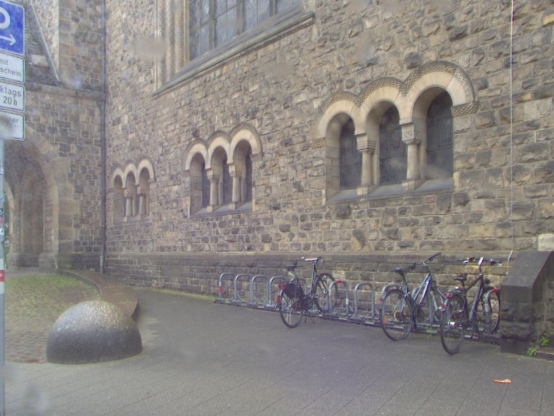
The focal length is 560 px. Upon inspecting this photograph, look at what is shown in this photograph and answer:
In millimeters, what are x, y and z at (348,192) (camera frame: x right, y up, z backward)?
(1402, 297, -11420)

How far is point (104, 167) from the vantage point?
20020mm

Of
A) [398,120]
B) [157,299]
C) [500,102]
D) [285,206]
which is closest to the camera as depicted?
[500,102]

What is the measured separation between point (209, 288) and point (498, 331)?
315 inches

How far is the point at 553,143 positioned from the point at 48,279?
47.2 feet

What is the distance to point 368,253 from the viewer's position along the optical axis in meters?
10.4

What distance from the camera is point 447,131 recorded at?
32.0 ft

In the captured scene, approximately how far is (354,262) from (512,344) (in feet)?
13.0

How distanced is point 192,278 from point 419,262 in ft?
24.0

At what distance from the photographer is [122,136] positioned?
19178mm

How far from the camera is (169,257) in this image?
1605 cm

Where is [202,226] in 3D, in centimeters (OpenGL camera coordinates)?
(-201, -48, -1489)

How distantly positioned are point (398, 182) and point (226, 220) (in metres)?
5.05

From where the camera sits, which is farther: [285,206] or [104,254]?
[104,254]

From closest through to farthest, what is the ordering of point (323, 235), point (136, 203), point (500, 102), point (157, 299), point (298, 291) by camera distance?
1. point (500, 102)
2. point (298, 291)
3. point (323, 235)
4. point (157, 299)
5. point (136, 203)

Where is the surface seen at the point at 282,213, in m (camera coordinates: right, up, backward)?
(0.09, -0.13, -12.43)

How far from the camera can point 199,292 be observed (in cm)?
1474

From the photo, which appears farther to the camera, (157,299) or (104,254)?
(104,254)

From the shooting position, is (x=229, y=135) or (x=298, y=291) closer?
(x=298, y=291)

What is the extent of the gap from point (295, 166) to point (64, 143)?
424 inches

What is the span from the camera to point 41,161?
19.4m

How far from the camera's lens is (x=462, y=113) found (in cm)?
913

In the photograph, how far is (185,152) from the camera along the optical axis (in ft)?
51.2
